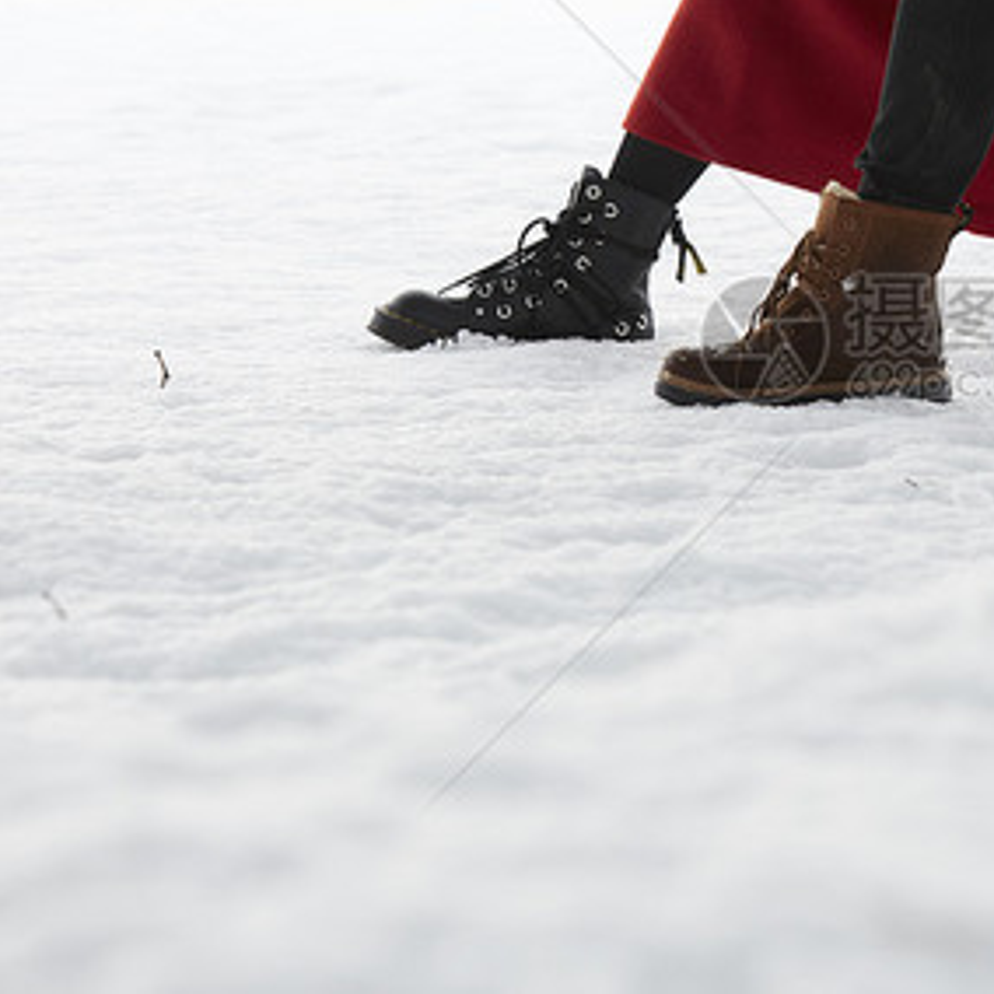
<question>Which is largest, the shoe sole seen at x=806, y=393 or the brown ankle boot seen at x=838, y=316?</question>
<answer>The brown ankle boot</answer>
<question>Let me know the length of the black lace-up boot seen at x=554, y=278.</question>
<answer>0.33 meters</answer>
